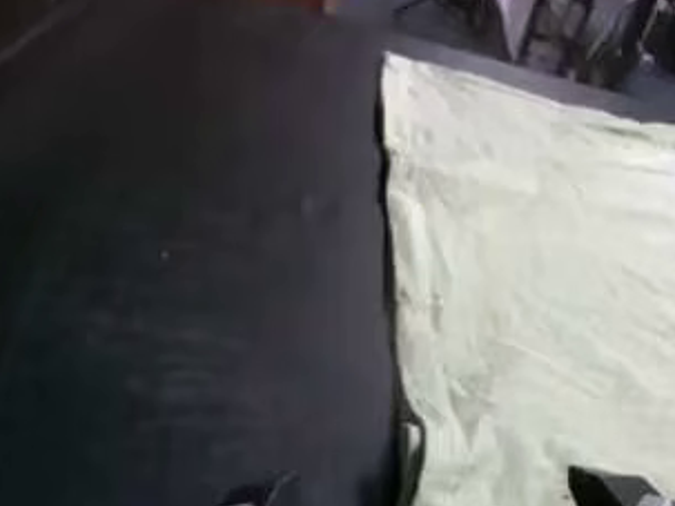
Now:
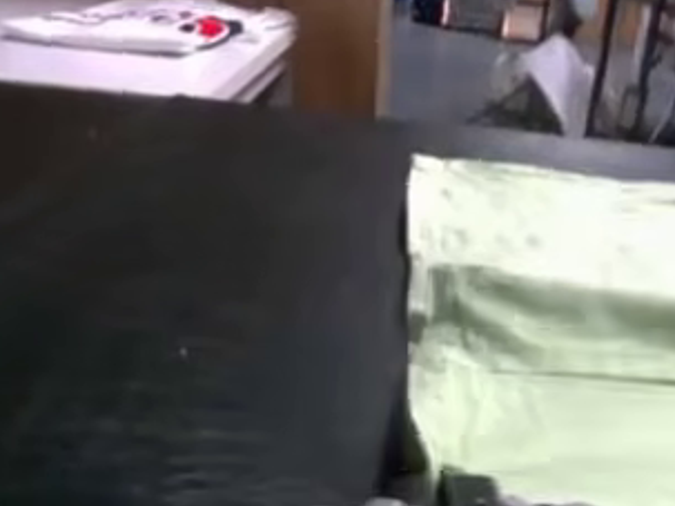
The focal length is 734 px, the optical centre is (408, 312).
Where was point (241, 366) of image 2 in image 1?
[218, 273]
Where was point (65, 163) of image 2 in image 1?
[26, 30]
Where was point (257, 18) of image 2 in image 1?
out of view
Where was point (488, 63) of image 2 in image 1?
out of view
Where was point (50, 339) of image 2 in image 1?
[37, 228]
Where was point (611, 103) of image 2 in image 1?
[556, 6]
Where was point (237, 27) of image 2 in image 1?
out of view
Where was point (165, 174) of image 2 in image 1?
[130, 57]
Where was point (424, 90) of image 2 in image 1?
out of view
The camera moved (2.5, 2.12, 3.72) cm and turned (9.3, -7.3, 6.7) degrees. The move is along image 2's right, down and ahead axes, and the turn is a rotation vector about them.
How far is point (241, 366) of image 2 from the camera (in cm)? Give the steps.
Match in image 1: (218, 273)
Lens distortion: small
With the camera's turn undone = (218, 273) rotated by (-9.3, 7.3, -6.7) degrees = (318, 409)
Shift in x = 318 - 241 = 77 px
Pixels from centre = 318 - 408 = -90 px
Depth = (focal length · move right - pixels from centre · move ahead) / shift = (734 · 2.5 - (-90) · 3.72) / 77 = (1835 - (-334.8)) / 77 = 2169.8 / 77 = 28.2 cm
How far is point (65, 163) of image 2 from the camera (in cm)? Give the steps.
Match in image 1: (26, 30)
Lens distortion: small
With the camera's turn undone = (26, 30) rotated by (-9.3, 7.3, -6.7) degrees = (130, 207)
Shift in x = 130 - 65 = 65 px
Pixels from centre = 130 - 408 = -278 px
Depth = (focal length · move right - pixels from centre · move ahead) / shift = (734 · 2.5 - (-278) · 3.72) / 65 = (1835 - (-1034.16)) / 65 = 2869.16 / 65 = 44.1 cm
